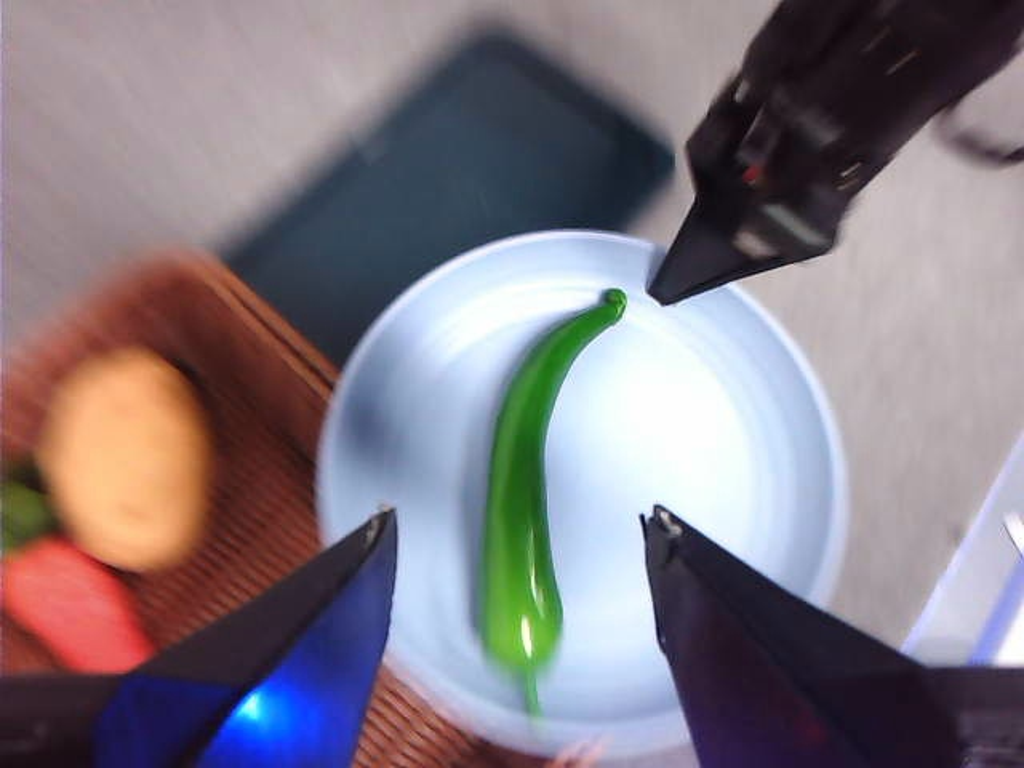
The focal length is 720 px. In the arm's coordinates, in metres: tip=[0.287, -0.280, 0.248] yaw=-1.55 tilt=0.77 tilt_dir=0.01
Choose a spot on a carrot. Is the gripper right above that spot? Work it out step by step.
Carrot: pixel (61, 596)
Spot straight below the gripper: (522, 638)
Gap right in the image ≈ -0.192 m
Gap up in the image ≈ 0.015 m
Image right, in the arm's axes = (cos(yaw), sin(yaw)) = (cos(-1.55), sin(-1.55)) = (0.021, -1.000)
Image up, in the arm's axes = (-sin(yaw), cos(yaw)) = (1.000, 0.021)
Move = gap right * image right + gap up * image up = -0.192 * (0.021, -1.000) + 0.015 * (1.000, 0.021) = (0.011, 0.192) m
Target = tip + move = (0.287, -0.280) + (0.011, 0.192) = (0.298, -0.088) m
Distance to move = sqrt(0.011^2 + 0.192^2) = 0.192 m
Lined up (within 0.02 m)? 0.192 >= 0.02, so no
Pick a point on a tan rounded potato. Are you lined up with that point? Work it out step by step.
Tan rounded potato: pixel (125, 452)
Spot straight below the gripper: (522, 638)
Gap right in the image ≈ -0.164 m
Gap up in the image ≈ 0.069 m
Image right, in the arm's axes = (cos(yaw), sin(yaw)) = (cos(-1.55), sin(-1.55)) = (0.021, -1.000)
Image up, in the arm's axes = (-sin(yaw), cos(yaw)) = (1.000, 0.021)
Move = gap right * image right + gap up * image up = -0.164 * (0.021, -1.000) + 0.069 * (1.000, 0.021) = (0.066, 0.165) m
Target = tip + move = (0.287, -0.280) + (0.066, 0.165) = (0.353, -0.115) m
Distance to move = sqrt(0.066^2 + 0.165^2) = 0.178 m
Lined up (within 0.02 m)? 0.178 >= 0.02, so no
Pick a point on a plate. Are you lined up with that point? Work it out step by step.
Plate: pixel (695, 412)
Spot straight below the gripper: (522, 638)
Gap right in the image ≈ 0.085 m
Gap up in the image ≈ 0.099 m
Image right, in the arm's axes = (cos(yaw), sin(yaw)) = (cos(-1.55), sin(-1.55)) = (0.021, -1.000)
Image up, in the arm's axes = (-sin(yaw), cos(yaw)) = (1.000, 0.021)
Move = gap right * image right + gap up * image up = 0.085 * (0.021, -1.000) + 0.099 * (1.000, 0.021) = (0.101, -0.083) m
Target = tip + move = (0.287, -0.280) + (0.101, -0.083) = (0.388, -0.363) m
Distance to move = sqrt(0.101^2 + (-0.083)^2) = 0.131 m
Lined up (within 0.02 m)? 0.131 >= 0.02, so no
